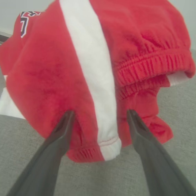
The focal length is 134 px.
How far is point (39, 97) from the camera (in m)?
0.09
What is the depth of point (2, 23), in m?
0.67
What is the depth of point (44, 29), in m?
0.08
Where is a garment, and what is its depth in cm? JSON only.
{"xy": [45, 82], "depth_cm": 8.6}
